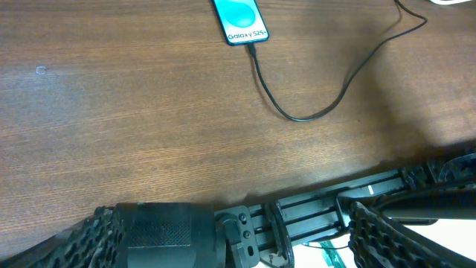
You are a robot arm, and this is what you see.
how much further forward from fingertips to the phone
Answer: around 37 cm
Does the hand's line of travel pass the phone at a distance of 4 cm or less? Answer yes or no.
Answer: no
